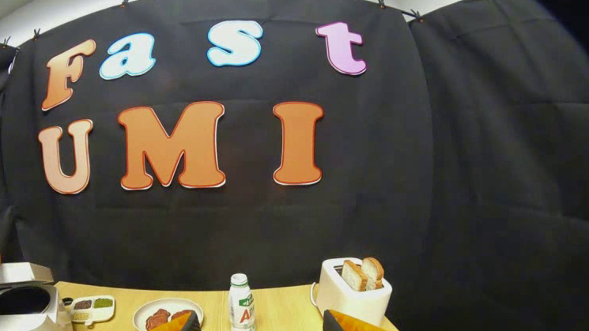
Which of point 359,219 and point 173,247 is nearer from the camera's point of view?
point 173,247

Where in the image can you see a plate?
[193,311]

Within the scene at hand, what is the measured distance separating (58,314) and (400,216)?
115.4 cm

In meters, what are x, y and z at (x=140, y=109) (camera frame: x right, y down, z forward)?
(-0.506, -0.238, 0.732)

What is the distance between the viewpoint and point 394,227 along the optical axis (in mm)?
929

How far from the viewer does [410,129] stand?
930 mm

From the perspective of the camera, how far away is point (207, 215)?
0.790 meters

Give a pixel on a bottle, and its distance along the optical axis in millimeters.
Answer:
[242, 306], 461 millimeters

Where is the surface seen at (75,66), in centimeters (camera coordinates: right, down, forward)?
(-83.8, -51.8, 66.4)

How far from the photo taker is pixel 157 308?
1.771 ft

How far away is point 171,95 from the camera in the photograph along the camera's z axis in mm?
757

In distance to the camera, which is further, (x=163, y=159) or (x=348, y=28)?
(x=348, y=28)

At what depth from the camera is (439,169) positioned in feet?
3.037

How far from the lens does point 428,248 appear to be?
91.1 centimetres

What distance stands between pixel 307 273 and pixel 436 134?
0.807 meters

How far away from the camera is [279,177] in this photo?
835 mm

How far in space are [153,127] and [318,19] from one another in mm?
775

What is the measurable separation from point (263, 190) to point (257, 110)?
30.0cm

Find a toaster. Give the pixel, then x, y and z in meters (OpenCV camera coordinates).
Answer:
[353,295], at (0.132, 0.292, 0.449)
